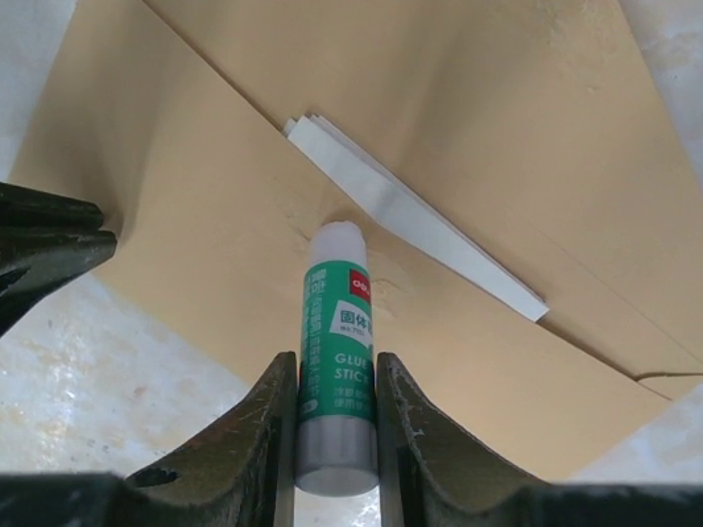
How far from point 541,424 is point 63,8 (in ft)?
0.664

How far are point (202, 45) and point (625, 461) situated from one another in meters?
0.196

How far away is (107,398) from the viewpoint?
23.0 centimetres

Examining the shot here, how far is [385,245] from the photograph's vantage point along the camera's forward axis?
0.181 meters

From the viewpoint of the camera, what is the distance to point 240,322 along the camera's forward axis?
7.98 inches

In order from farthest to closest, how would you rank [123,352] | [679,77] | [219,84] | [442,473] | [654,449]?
1. [123,352]
2. [654,449]
3. [219,84]
4. [679,77]
5. [442,473]

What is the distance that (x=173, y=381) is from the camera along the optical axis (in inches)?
8.65

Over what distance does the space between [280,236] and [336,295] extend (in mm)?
48

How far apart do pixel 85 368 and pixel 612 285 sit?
0.196 metres

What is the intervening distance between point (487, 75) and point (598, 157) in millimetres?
38

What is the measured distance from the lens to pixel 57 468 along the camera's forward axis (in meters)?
0.253

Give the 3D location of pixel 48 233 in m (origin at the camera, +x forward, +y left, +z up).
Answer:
(0.161, 0.086, 0.008)

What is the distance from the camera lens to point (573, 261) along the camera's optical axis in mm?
172

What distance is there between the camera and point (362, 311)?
145 mm

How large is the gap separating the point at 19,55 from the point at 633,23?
0.177m

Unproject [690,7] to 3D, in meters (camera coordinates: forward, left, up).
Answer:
(0.141, -0.084, 0.063)

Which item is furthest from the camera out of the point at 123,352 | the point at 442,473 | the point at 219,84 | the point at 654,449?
the point at 123,352

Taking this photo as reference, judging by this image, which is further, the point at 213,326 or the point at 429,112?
the point at 213,326

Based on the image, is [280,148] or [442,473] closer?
[442,473]

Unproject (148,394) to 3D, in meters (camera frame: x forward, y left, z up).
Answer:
(0.225, 0.081, -0.052)

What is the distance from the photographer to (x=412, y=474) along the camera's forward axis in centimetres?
7.1

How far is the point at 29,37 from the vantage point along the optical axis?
174mm

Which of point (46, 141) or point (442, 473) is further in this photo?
point (46, 141)
